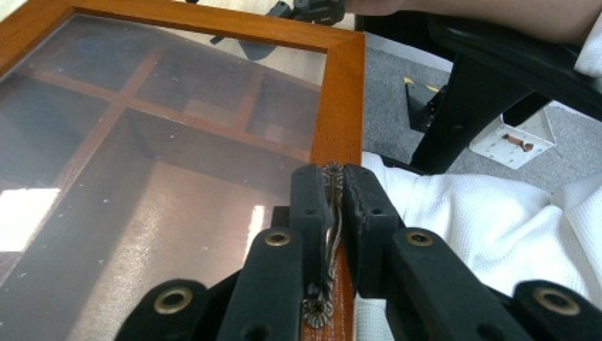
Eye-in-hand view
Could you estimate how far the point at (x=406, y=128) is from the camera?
approx. 1.36 metres

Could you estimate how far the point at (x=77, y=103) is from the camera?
approx. 0.16 metres

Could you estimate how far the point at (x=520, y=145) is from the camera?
approx. 1.32 metres

